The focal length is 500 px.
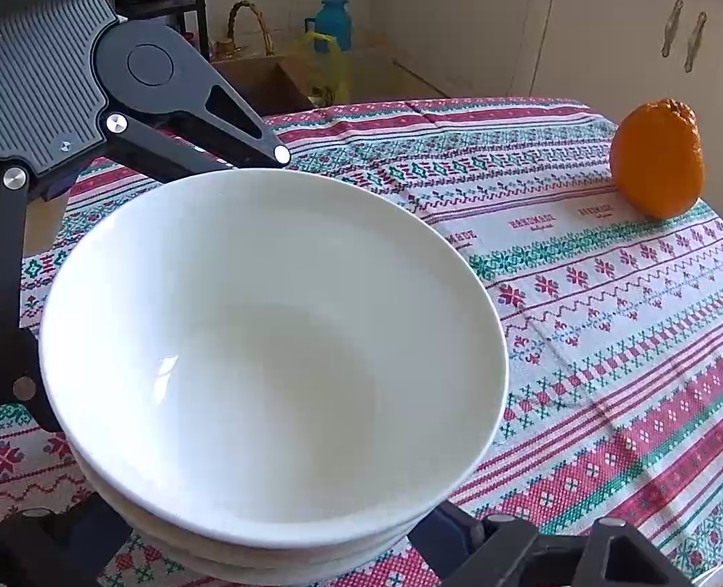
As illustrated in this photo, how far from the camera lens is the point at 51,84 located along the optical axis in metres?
0.131

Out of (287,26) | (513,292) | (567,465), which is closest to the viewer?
(567,465)

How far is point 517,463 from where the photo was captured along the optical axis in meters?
0.198

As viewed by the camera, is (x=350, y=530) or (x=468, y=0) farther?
(x=468, y=0)

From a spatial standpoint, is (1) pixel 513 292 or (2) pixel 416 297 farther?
(1) pixel 513 292

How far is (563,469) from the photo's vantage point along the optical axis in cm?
19.9

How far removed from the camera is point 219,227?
13.8cm

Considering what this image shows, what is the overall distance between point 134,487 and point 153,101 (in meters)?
0.134

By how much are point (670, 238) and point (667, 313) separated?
96mm

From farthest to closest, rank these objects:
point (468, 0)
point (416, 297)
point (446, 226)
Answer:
point (468, 0) > point (446, 226) > point (416, 297)

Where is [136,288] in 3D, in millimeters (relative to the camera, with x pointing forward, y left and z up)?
(122, 57, 2)

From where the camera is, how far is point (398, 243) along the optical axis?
0.143 m

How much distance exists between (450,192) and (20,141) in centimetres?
25.8

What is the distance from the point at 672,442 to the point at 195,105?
26.3cm

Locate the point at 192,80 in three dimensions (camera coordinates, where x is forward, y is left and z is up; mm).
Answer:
(169, 58, 81)

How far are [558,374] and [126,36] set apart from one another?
0.769ft

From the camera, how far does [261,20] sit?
1322 mm

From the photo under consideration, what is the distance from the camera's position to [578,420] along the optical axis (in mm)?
217

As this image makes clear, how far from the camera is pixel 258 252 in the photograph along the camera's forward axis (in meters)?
0.144

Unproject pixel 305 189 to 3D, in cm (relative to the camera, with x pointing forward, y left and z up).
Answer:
(14.4, 1.5, 3.0)

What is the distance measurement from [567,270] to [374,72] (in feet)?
5.079

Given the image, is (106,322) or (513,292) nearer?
(106,322)

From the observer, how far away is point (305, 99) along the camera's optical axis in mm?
958
